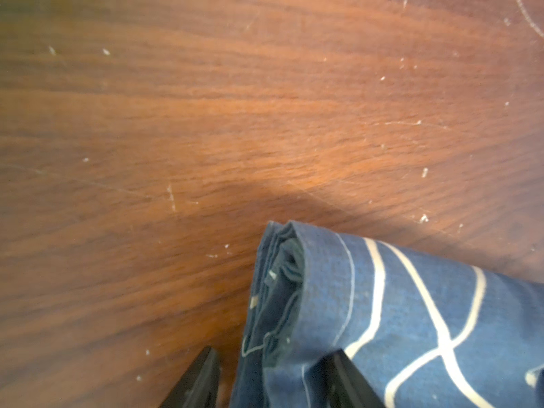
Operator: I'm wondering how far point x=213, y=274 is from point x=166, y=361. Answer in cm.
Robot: 3.6 cm
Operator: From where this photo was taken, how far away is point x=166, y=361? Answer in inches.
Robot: 3.5 in
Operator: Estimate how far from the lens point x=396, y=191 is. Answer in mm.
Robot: 121 mm
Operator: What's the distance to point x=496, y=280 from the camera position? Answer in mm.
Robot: 128 mm
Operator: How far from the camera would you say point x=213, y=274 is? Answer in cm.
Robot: 9.3 cm
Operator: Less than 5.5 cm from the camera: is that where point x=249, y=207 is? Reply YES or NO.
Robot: NO
